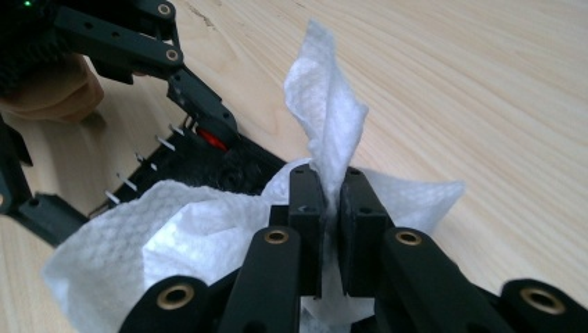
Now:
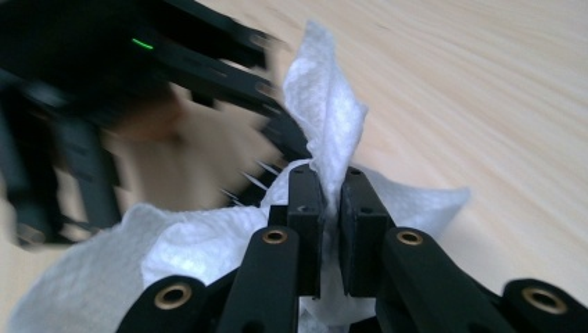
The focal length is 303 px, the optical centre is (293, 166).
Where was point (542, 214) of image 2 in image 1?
[416, 156]
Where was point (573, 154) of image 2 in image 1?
[445, 109]
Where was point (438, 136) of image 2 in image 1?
hidden
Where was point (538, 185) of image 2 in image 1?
[416, 134]
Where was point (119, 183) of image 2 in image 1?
moved
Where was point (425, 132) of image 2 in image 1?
hidden
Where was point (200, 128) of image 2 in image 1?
[123, 100]
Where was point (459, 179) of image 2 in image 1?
hidden
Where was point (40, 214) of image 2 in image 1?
moved
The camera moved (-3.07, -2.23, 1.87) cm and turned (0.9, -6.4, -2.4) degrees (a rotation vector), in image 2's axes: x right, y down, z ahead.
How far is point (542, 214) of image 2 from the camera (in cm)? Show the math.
In image 1: (416, 156)
Lens distortion: small
With the camera's turn undone = (416, 156) rotated by (-0.9, 6.4, 2.4) degrees = (458, 167)
Parallax in x = 458 - 542 = -84 px
Pixels from centre = 458 - 293 = 165 px
Depth = (focal length * move right - pixels from centre * move ahead) / parallax = (303 * (-3.07) - 165 * 1.87) / (-84) = (-930.21 - 308.55) / (-84) = -1238.76 / (-84) = 14.7 cm
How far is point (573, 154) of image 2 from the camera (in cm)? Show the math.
In image 1: (445, 109)
Lens distortion: small
With the camera's turn undone = (445, 109) rotated by (-0.9, 6.4, 2.4) degrees = (492, 118)
Parallax in x = 492 - 573 = -81 px
Pixels from centre = 492 - 293 = 199 px
Depth = (focal length * move right - pixels from centre * move ahead) / parallax = (303 * (-3.07) - 199 * 1.87) / (-81) = (-930.21 - 372.13) / (-81) = -1302.34 / (-81) = 16.1 cm
